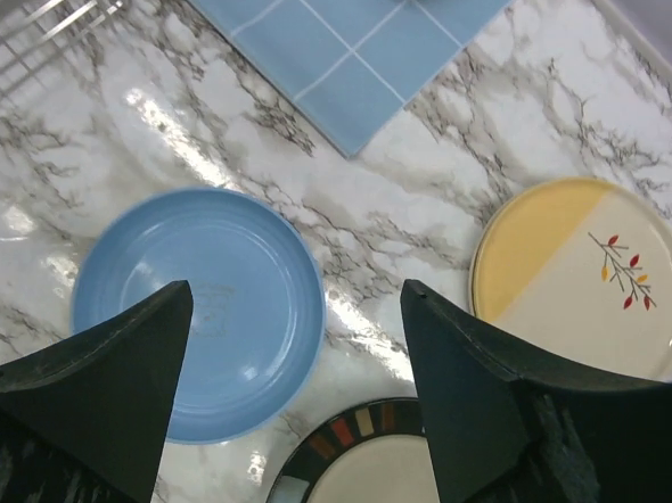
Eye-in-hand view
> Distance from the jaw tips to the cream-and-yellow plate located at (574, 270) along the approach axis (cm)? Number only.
15.2
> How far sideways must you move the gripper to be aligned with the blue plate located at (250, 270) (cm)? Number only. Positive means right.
-4.6
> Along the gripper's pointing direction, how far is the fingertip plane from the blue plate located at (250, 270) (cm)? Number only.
13.7
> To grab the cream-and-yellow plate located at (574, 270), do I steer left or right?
right
